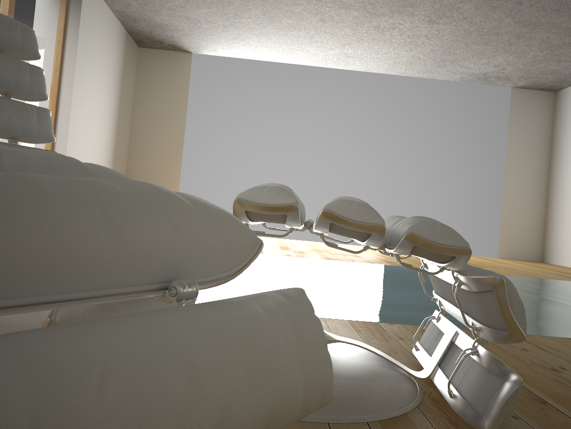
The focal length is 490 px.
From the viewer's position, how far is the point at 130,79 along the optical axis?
258 inches

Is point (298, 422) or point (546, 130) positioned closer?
point (298, 422)

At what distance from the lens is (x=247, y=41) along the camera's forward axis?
615cm

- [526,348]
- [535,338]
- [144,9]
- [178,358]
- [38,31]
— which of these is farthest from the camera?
[144,9]

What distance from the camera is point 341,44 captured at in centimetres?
597

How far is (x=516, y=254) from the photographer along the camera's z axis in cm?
704

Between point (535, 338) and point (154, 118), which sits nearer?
point (535, 338)

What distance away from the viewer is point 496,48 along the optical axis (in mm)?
5626

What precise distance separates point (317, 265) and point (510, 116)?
188 inches

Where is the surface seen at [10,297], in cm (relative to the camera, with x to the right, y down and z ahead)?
(-18, 7, 33)

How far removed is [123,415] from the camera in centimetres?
27

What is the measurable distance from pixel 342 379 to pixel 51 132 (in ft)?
4.37

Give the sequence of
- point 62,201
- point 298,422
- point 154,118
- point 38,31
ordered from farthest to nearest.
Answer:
1. point 154,118
2. point 38,31
3. point 298,422
4. point 62,201

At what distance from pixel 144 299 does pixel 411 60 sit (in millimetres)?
5769

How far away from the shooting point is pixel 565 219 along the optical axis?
6.61 m

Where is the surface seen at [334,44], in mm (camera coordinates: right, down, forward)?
(591, -1878, 5990)

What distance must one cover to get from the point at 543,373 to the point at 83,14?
4.88m

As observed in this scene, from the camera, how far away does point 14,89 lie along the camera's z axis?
1.67m

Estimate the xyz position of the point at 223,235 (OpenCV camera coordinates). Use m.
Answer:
(-0.06, 0.04, 0.51)

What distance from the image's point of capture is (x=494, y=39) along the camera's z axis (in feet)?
17.6

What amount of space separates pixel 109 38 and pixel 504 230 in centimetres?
577

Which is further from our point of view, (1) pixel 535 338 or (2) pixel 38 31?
(2) pixel 38 31

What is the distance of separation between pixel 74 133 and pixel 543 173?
6.20 metres
